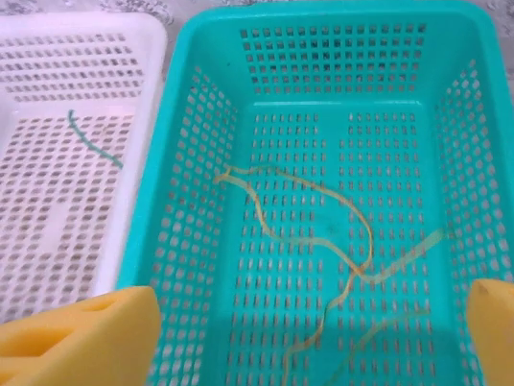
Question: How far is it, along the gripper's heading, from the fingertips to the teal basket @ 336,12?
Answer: About 0.271 metres.

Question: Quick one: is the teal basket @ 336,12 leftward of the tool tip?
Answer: Nope.

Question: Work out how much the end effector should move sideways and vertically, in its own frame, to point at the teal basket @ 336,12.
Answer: Right 0.024 metres, then up 0.049 metres.

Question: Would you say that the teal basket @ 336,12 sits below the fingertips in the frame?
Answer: Nope.

